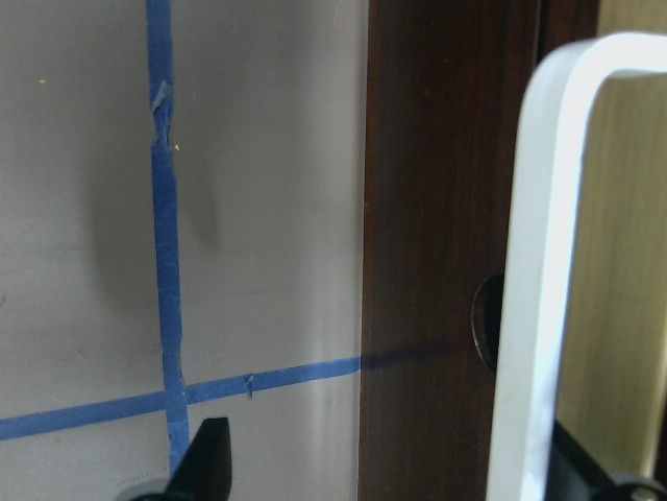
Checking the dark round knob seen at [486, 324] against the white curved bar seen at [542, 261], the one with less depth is the white curved bar.
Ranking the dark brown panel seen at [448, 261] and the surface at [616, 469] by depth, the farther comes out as the dark brown panel seen at [448, 261].
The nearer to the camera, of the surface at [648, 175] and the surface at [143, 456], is the surface at [648, 175].
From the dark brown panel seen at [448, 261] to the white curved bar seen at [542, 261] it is eight centimetres.
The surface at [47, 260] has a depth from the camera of twenty-one centimetres.
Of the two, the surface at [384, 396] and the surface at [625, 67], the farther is the surface at [384, 396].
